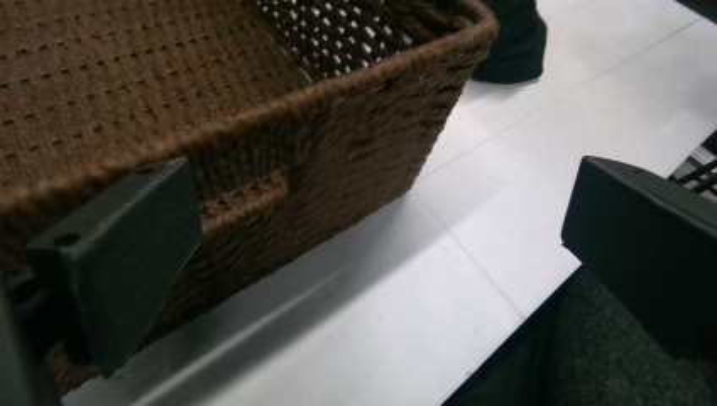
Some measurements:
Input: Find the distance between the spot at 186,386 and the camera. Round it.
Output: 16 cm
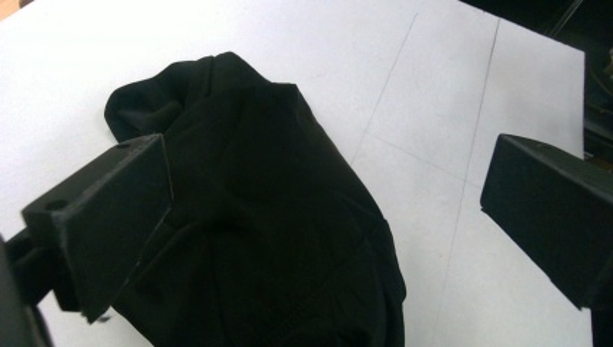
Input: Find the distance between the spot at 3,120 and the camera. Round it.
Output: 22 cm
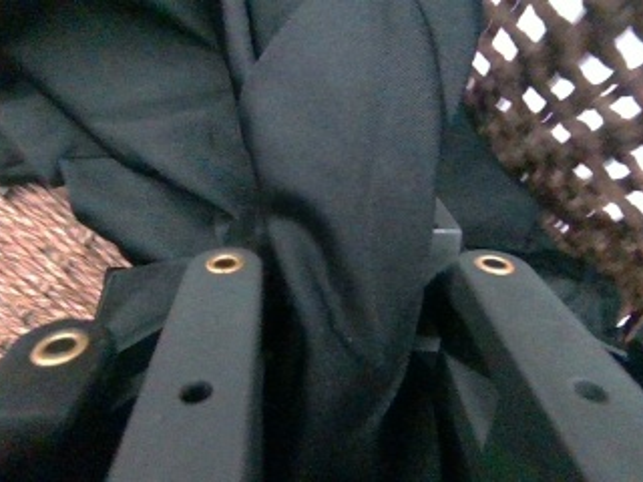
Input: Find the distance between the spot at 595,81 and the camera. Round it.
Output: 10 cm
